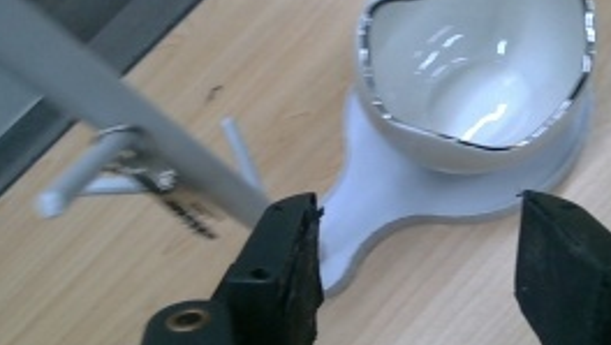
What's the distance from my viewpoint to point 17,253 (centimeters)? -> approximately 45.8 cm
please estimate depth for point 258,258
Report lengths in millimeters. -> approximately 80 mm
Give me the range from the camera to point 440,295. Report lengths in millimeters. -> approximately 300 mm
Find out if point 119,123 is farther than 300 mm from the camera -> no
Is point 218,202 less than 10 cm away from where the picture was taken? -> no
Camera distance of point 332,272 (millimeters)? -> approximately 322 mm
